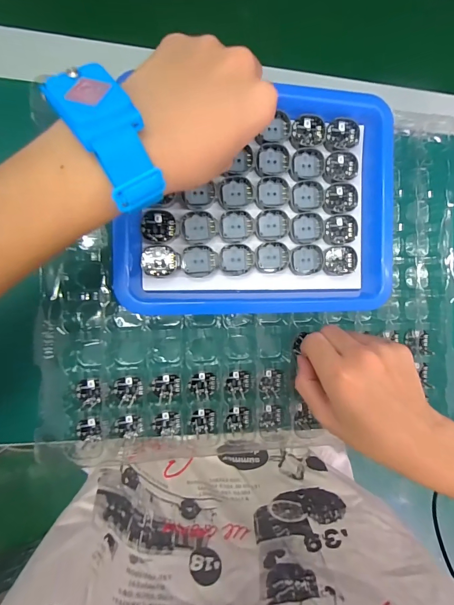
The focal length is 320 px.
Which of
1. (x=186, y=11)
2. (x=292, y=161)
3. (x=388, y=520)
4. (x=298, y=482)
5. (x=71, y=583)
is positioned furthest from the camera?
(x=186, y=11)

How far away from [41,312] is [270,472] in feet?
0.868

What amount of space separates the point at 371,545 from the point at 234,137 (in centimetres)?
32.2

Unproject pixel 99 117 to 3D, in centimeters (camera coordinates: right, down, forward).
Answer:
(-5.0, -7.4, 13.0)

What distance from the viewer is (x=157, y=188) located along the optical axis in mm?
150

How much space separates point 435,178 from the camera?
295 millimetres

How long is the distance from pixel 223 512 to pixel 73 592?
0.138m

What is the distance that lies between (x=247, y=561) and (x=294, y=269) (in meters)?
0.237

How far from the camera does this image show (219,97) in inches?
6.18

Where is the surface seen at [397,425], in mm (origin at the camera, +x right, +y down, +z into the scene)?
(115, 82, 212)

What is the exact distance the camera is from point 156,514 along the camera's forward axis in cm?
28.3

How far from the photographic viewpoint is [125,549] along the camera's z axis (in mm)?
245

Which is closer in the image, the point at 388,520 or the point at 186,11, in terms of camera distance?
the point at 388,520

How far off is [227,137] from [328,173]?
126 mm

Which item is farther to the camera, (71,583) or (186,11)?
(186,11)

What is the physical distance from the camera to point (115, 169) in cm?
13.8

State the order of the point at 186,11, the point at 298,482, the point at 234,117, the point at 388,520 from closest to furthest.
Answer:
the point at 234,117 < the point at 388,520 < the point at 298,482 < the point at 186,11

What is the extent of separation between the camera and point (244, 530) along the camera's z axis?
0.289 meters

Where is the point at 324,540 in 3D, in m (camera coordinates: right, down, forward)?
(0.083, 0.199, 0.274)

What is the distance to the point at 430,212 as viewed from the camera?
0.301 metres

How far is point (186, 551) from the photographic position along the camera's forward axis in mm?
263

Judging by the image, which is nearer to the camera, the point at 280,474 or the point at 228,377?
the point at 228,377

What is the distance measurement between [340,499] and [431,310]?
0.662ft
